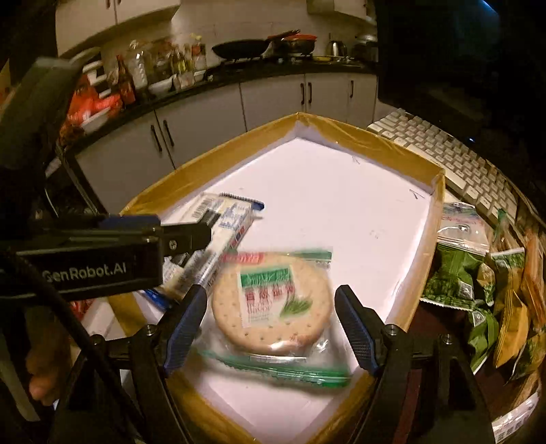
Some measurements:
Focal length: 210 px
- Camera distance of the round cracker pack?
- ~0.103 meters
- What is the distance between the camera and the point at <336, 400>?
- ~0.084 meters
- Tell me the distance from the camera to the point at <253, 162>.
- ~0.253 meters
